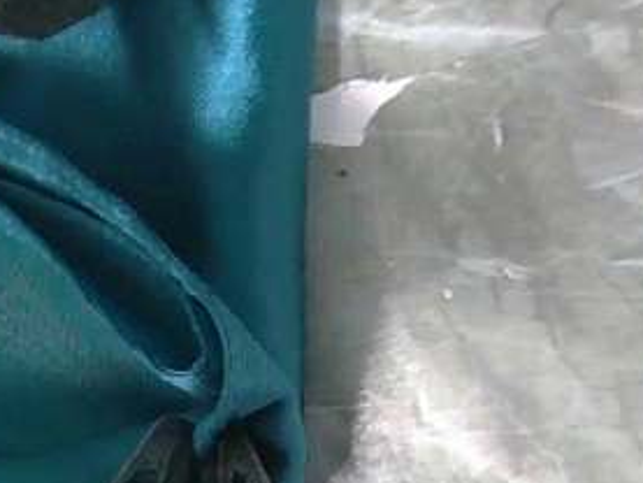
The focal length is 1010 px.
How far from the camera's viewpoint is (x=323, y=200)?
166 millimetres

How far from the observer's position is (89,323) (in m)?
0.173

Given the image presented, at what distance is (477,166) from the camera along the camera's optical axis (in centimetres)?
15.8

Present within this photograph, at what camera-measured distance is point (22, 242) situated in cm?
17.1

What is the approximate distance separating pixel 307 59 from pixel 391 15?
0.046ft

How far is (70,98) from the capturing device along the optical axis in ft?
0.537

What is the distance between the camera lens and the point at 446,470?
0.179 m

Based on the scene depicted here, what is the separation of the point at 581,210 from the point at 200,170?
0.195 ft

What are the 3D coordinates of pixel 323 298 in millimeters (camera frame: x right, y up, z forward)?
(0, -10, 172)

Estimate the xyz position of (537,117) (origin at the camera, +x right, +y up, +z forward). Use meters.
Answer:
(0.032, 0.018, 0.154)

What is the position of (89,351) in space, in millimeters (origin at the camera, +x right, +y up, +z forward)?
(-42, -20, 176)

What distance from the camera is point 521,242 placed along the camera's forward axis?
16.1cm

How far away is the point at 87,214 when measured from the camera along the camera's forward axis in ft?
0.546

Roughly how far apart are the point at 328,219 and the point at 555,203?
0.118 feet

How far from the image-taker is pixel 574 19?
0.484 ft

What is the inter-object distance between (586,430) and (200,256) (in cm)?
7.1

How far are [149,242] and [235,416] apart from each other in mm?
32
